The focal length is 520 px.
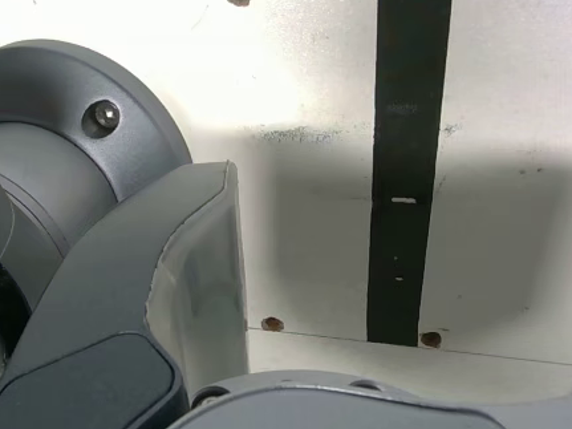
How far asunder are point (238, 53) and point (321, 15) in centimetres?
2.9

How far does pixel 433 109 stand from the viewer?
0.543 feet

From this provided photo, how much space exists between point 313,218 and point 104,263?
0.116 metres

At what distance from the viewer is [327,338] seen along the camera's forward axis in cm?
22.4

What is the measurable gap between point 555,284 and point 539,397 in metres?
0.059

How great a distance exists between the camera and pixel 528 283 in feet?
0.635

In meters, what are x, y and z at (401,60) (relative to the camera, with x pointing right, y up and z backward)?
(0.034, 0.046, -0.159)

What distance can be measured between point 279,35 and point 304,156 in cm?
4.1

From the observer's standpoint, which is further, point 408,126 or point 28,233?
point 408,126

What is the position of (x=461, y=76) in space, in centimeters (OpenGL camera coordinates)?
(5.1, 4.1, -15.9)

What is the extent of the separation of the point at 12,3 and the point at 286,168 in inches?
4.33

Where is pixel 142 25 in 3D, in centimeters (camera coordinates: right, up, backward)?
(-4.7, 6.2, -16.5)

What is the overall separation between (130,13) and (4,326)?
0.104 meters

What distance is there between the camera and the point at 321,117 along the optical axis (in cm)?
17.3

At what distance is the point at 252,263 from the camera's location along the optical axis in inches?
8.23

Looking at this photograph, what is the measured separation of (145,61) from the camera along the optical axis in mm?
171

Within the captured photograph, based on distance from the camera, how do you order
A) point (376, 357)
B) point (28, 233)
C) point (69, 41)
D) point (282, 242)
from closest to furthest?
point (28, 233), point (69, 41), point (282, 242), point (376, 357)

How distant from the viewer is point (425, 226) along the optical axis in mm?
188

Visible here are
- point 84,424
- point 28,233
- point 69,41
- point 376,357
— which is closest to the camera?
point 84,424

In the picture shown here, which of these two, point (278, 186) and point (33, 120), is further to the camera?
point (278, 186)

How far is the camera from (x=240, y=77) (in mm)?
169

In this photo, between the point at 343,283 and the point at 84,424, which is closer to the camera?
the point at 84,424

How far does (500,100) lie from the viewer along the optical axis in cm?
16.1
